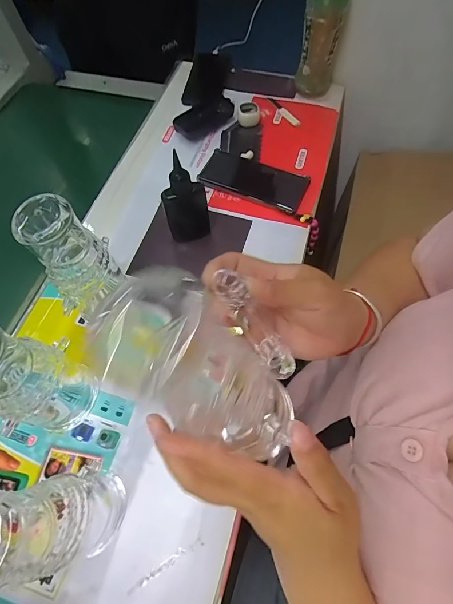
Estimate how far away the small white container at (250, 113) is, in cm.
59.0
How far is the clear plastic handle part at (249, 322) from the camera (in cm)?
23.9
